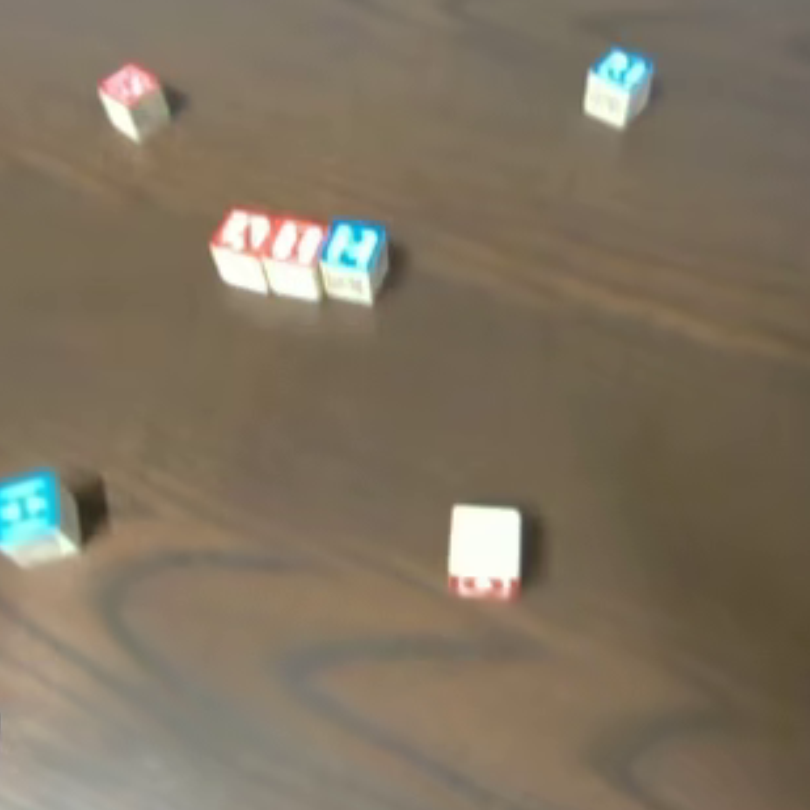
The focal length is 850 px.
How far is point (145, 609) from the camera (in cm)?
39.4
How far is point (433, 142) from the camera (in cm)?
53.8
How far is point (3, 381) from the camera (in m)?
0.467
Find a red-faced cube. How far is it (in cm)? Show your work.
Pixel: (129, 90)
Opposite edges: (116, 74), (154, 130)
Size in pixels = sqrt((154 - 116)^2 + (130 - 74)^2) = 68 px
Real size ≈ 4.1 cm
Distance from the camera = focal length * real size / size in pixels = 850 * 4.1 / 68 = 51.2 cm
